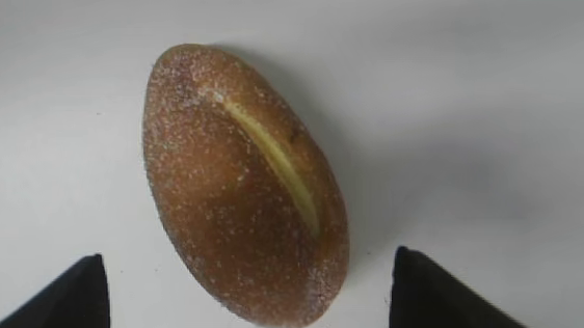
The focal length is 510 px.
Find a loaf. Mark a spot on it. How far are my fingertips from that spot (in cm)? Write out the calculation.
Where the fingertips would meet: at (249, 288), depth ≈ 12.1 cm
Loaf: at (244, 185), depth ≈ 16.3 cm
Ahead = object depth - fingertip depth = 16.3 - 12.1 = 4.2 cm
Right of the fingertips ≈ -0.2 cm
Down from the fingertips ≈ -2.4 cm
Total distance = √(ahead² + right² + down²) = √(4.2² + (-0.2)² + (-2.4)²) = 4.8 cm
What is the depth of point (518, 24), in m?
0.21
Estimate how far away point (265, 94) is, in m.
0.17
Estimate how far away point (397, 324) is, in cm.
11.5
